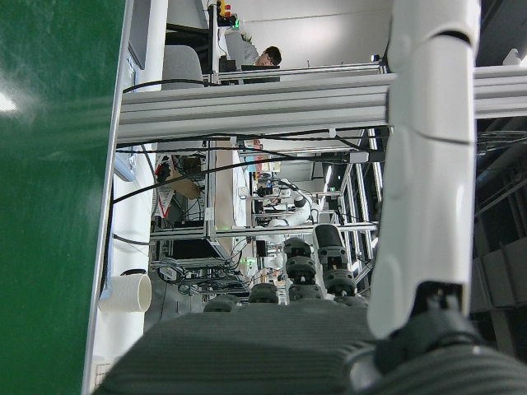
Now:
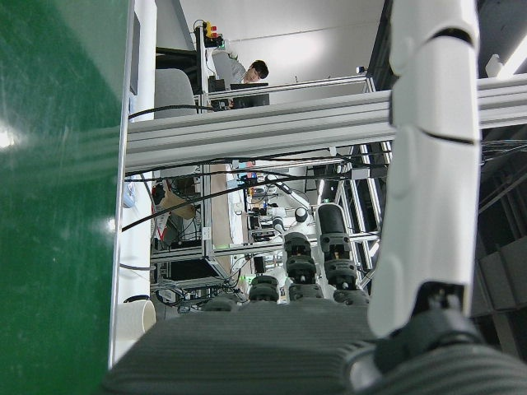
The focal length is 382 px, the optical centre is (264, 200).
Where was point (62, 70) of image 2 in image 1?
[52, 28]
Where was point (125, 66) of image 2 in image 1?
[123, 32]
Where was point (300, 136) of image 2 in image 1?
[300, 115]
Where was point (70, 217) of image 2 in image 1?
[53, 177]
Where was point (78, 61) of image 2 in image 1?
[70, 21]
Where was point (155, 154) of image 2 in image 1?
[153, 126]
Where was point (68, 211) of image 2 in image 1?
[52, 171]
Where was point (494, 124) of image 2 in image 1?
[499, 113]
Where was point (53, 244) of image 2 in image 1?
[33, 202]
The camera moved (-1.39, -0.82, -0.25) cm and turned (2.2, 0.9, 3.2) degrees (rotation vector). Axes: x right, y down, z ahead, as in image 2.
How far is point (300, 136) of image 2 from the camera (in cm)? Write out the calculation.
Same point in image 1: (300, 115)
Lens distortion: small
Corrected for the turn = (300, 115) rotated by (-2.2, -0.9, -3.2) degrees = (289, 129)
Parallax in x = 289 - 300 = -11 px
Pixels from centre = 289 - 264 = 25 px
Depth = (focal length * move right - pixels from centre * move ahead) / parallax = (382 * (-1.39) - 25 * (-0.25)) / (-11) = (-530.98 - (-6.25)) / (-11) = -524.73 / (-11) = 47.7 cm
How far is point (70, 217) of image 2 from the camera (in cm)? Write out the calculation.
Same point in image 1: (53, 177)
Lens distortion: small
Corrected for the turn = (53, 177) rotated by (-2.2, -0.9, -3.2) degrees = (45, 204)
Parallax in x = 45 - 70 = -25 px
Pixels from centre = 45 - 264 = -219 px
Depth = (focal length * move right - pixels from centre * move ahead) / parallax = (382 * (-1.39) - (-219) * (-0.25)) / (-25) = (-530.98 - 54.75) / (-25) = -585.73 / (-25) = 23.4 cm
